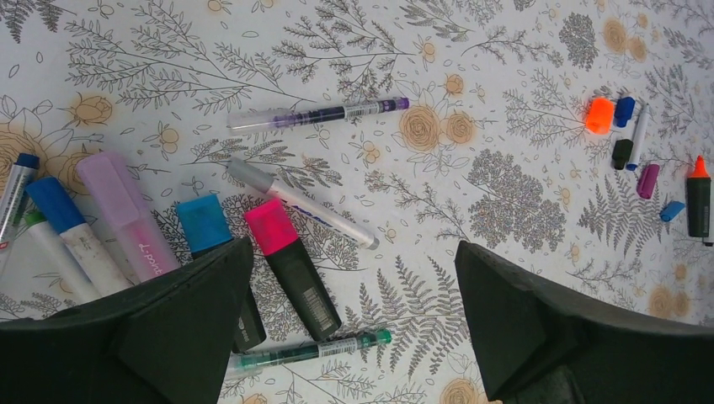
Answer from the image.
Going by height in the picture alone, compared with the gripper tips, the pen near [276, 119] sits higher.
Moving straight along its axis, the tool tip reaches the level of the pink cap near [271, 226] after 64 mm.
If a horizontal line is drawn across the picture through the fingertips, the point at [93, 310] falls below it.
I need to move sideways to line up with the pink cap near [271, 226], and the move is 56 mm to the left.
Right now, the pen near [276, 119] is 143 mm from the gripper tips.
